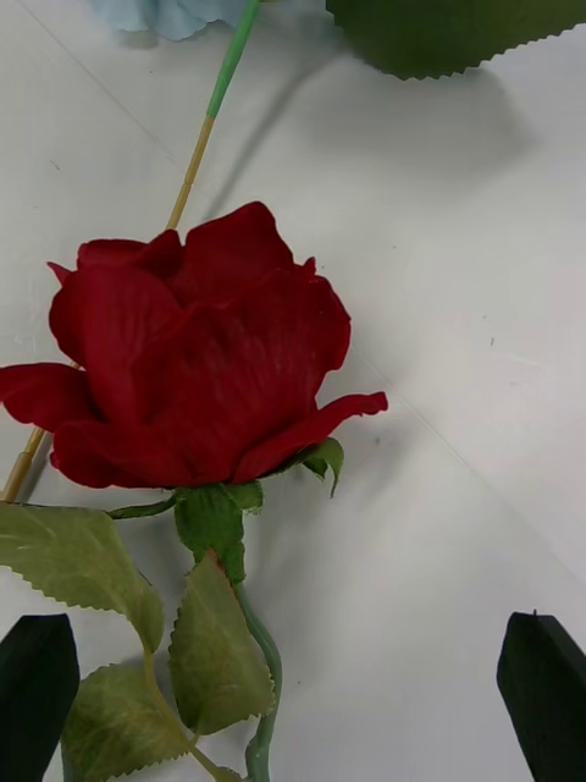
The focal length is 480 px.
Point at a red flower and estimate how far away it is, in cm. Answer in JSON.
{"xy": [225, 351], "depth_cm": 9.9}
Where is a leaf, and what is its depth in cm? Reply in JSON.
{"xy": [82, 557], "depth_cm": 11.8}
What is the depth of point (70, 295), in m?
0.10
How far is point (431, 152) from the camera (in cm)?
19.0
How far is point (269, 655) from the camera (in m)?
0.15
